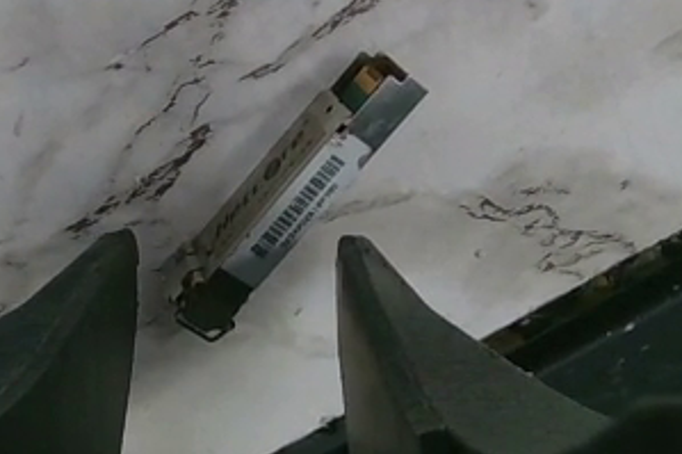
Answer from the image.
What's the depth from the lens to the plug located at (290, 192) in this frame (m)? Estimated at 0.15 m.
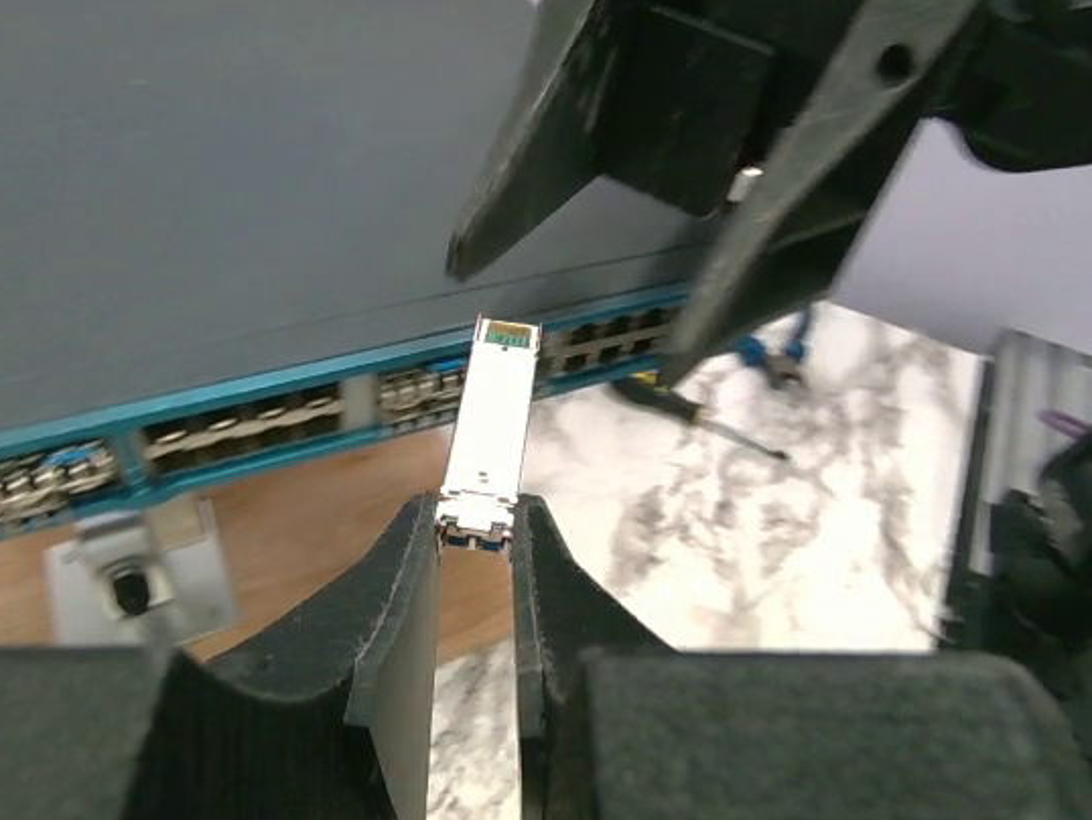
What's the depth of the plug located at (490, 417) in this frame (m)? Estimated at 0.15 m.
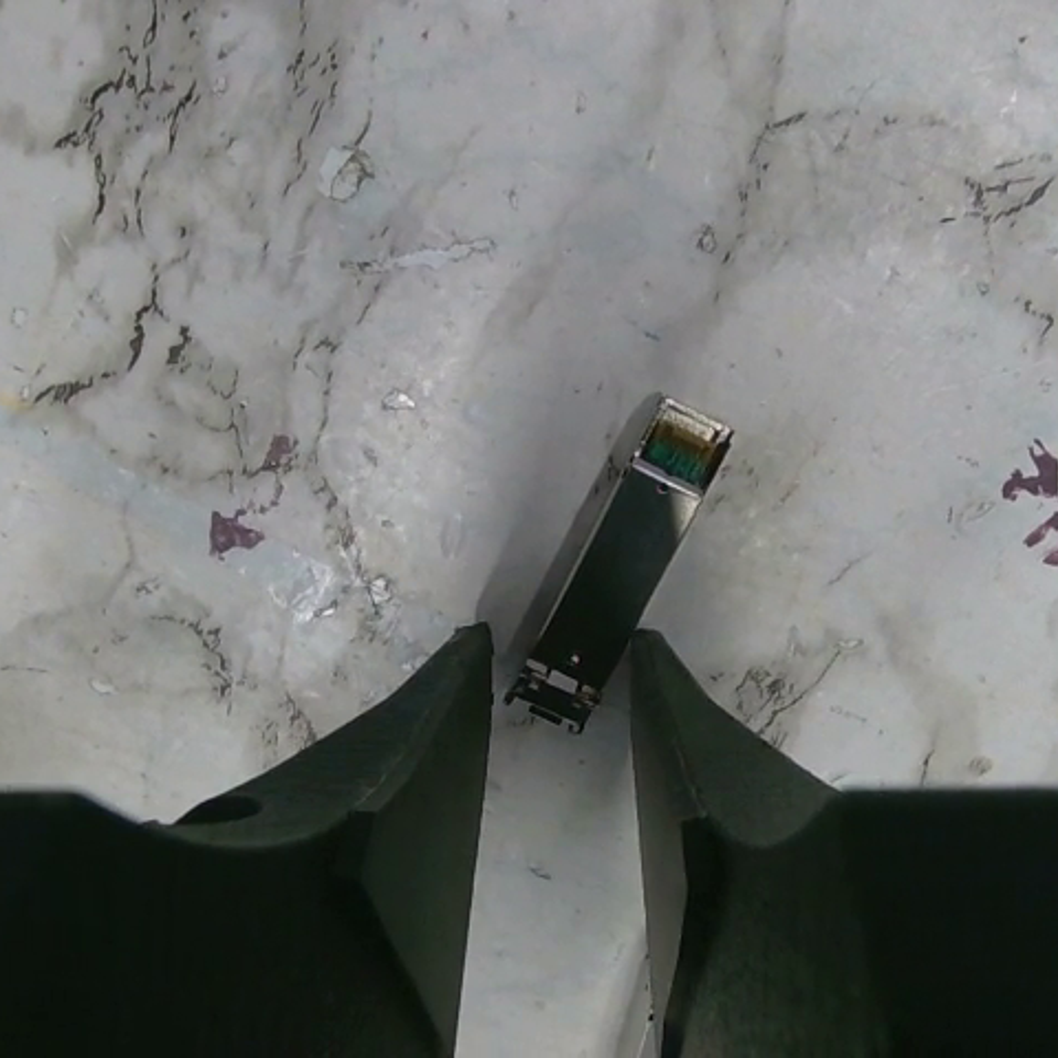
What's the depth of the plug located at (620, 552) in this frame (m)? Estimated at 0.14 m.
